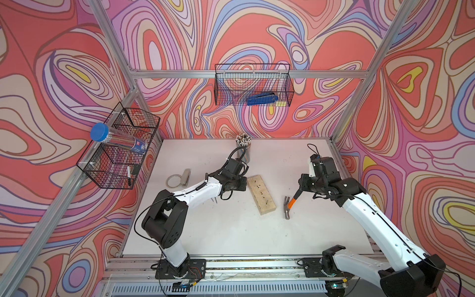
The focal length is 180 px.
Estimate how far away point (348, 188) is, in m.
0.52
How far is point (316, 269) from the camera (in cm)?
74.2
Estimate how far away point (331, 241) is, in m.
0.83
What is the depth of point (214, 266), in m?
0.77
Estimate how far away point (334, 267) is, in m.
0.64
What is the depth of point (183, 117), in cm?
113.2
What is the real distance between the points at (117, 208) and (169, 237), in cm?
54.1
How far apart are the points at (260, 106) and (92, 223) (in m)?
0.97
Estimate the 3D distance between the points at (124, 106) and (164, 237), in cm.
67.7
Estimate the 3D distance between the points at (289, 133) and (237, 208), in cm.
64.4
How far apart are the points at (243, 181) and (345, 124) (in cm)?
79.8
